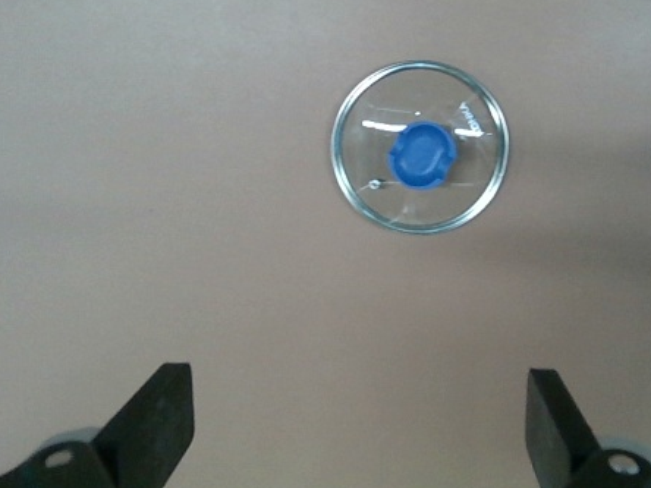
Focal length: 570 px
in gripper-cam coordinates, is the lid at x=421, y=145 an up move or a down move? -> Up.
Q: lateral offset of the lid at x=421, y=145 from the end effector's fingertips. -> Right: 3.2cm.
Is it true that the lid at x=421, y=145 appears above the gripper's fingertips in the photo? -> Yes.
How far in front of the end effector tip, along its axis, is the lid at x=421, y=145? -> About 35.1cm.
